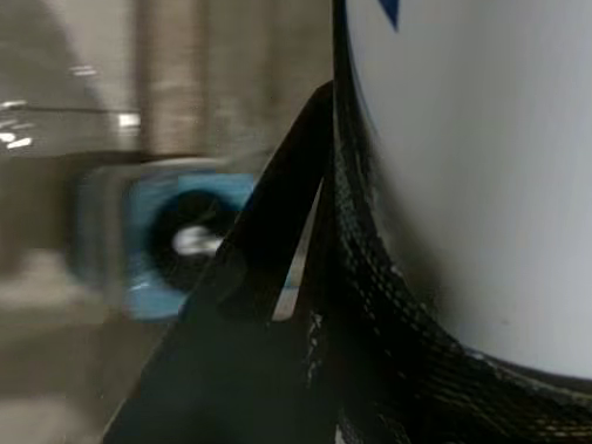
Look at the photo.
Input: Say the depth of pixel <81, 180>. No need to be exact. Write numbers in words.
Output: seventy centimetres
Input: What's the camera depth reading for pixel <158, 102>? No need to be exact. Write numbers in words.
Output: sixty-nine centimetres
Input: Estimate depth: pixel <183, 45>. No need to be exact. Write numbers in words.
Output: sixty-nine centimetres
